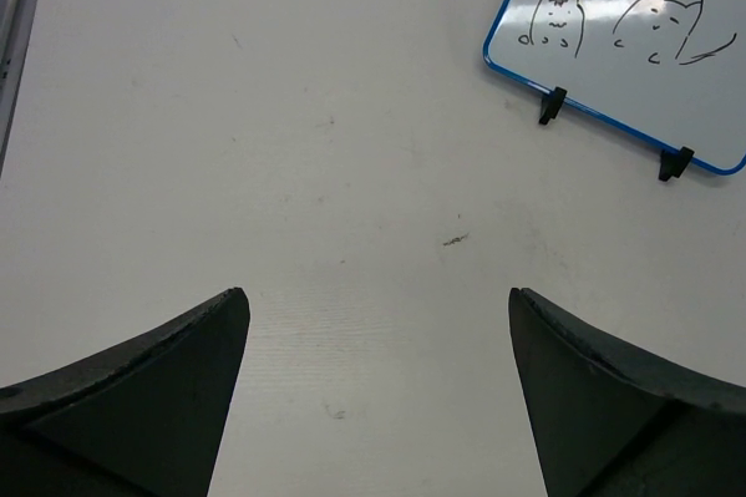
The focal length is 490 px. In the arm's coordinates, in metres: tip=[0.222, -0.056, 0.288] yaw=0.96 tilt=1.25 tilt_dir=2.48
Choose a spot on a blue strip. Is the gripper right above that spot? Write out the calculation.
Blue strip: pixel (505, 4)
Where the gripper would land: (339, 380)
Error right in the image ≈ 0.145 m
Error up in the image ≈ 0.366 m
Image right, in the arm's axes = (cos(yaw), sin(yaw)) = (cos(0.96), sin(0.96)) = (0.574, 0.819)
Image up, in the arm's axes = (-sin(yaw), cos(yaw)) = (-0.819, 0.574)
Move = error right × image right + error up × image up = 0.145 × (0.574, 0.819) + 0.366 × (-0.819, 0.574) = (-0.217, 0.329) m
New position = tip + move = (0.222, -0.056) + (-0.217, 0.329) = (0.005, 0.273) m
Distance to move = √((-0.217)² + 0.329²) = 0.394 m
Lined up (within 0.02 m)? 0.394 ≥ 0.02, so no
